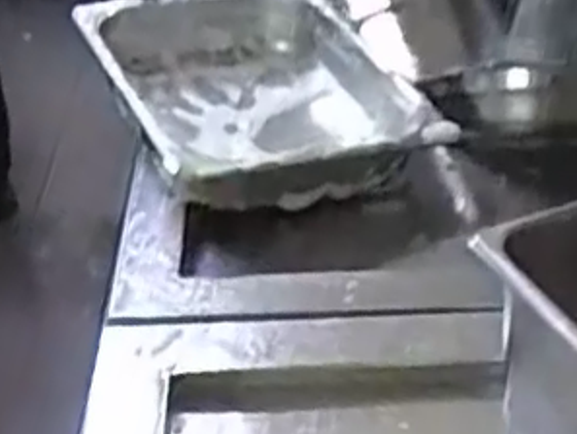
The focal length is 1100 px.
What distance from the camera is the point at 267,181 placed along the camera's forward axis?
945 millimetres

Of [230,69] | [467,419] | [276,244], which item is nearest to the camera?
[467,419]

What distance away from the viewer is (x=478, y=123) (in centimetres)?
106.1

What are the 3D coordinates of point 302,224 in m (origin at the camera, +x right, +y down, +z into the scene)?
(0.012, 0.007, 0.987)

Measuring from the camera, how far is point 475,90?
1.026 meters

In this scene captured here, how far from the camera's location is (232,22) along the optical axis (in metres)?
1.161

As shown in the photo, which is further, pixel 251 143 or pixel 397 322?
pixel 251 143

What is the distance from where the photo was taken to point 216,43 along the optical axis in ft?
3.812

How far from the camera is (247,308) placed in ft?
2.809

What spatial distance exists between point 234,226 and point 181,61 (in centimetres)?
28.2

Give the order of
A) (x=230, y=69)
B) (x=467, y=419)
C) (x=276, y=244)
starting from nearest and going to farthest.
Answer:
(x=467, y=419) < (x=276, y=244) < (x=230, y=69)

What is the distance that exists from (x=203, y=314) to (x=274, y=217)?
15.1cm

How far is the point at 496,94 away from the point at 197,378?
0.419 metres

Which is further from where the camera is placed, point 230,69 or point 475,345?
point 230,69

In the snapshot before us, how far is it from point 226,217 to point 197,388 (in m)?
0.216

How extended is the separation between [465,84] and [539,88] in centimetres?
6.8

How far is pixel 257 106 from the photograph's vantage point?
110.6 cm

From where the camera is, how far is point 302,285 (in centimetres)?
84.2

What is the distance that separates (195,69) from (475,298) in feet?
1.521

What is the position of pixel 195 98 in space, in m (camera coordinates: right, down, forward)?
(-0.093, -0.118, 1.114)

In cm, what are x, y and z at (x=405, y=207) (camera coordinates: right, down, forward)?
(10.8, -0.9, 101.7)

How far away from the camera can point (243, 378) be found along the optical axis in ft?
2.562

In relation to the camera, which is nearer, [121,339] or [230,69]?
[121,339]
